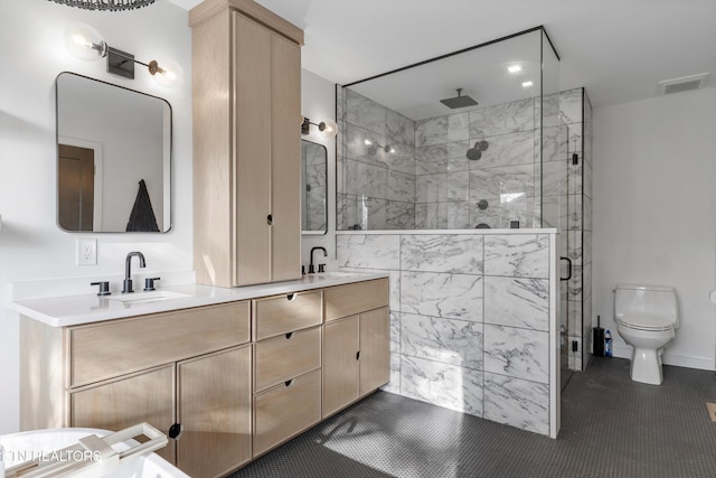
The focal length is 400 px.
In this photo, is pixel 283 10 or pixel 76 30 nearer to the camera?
pixel 76 30

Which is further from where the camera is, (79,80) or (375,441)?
(375,441)

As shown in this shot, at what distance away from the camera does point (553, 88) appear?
290 centimetres

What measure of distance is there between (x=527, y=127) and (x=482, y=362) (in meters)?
1.77

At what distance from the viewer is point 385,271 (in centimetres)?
303

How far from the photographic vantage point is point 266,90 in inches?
91.4

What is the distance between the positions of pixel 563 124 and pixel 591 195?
88cm

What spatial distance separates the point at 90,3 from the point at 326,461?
2.14m

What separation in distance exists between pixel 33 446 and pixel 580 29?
3.40 metres

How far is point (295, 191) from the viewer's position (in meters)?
2.52

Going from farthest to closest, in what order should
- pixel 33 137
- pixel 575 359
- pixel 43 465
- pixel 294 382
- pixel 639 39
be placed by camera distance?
pixel 575 359 → pixel 639 39 → pixel 294 382 → pixel 33 137 → pixel 43 465

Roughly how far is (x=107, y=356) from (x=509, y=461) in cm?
197

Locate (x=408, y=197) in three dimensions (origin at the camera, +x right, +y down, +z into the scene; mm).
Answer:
(483, -393, 3787)

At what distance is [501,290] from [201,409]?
1.81 meters

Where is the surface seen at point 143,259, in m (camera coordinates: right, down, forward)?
(-1.06, 0.10, 1.98)

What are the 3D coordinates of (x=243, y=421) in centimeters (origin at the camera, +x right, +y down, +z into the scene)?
(-55, 88, 193)

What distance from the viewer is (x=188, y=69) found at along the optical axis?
2.31m

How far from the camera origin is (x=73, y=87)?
6.08 ft

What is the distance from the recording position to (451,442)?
2.29m

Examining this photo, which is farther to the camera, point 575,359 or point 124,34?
point 575,359

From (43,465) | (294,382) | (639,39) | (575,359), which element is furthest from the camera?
(575,359)

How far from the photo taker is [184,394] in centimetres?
170

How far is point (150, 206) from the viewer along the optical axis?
213cm
